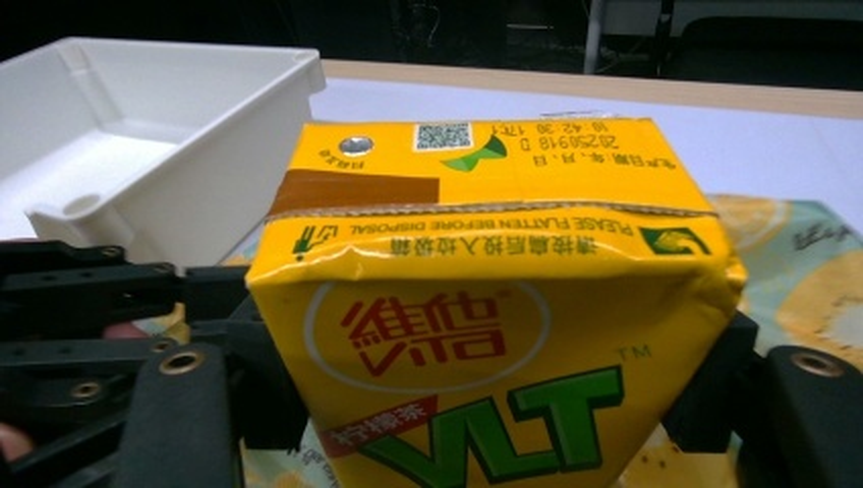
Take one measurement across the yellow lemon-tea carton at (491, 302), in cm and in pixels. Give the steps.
Physical span ≈ 6.2 cm
Edges: (255, 302), (737, 302)
Apparent span = 737 - 255 = 482 px
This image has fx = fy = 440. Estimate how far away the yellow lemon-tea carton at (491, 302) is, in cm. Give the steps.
Depth = focal length * physical span / apparent span = 440 * 6.2 / 482 = 5.7 cm
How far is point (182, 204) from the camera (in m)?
0.238
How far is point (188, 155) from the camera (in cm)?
23.3
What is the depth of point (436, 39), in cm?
187.7
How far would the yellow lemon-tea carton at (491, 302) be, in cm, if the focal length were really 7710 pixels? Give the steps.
Depth = focal length * physical span / apparent span = 7710 * 6.2 / 482 = 99.2 cm
